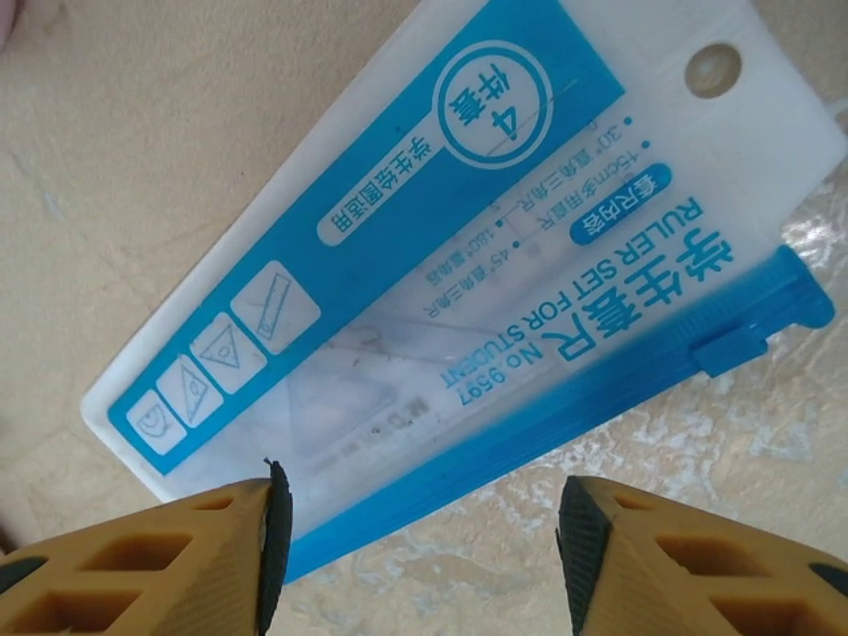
To bring the fingertips to the ruler set pack, the gripper must move 0.3 cm right, 3.4 cm up and 3.0 cm forward.
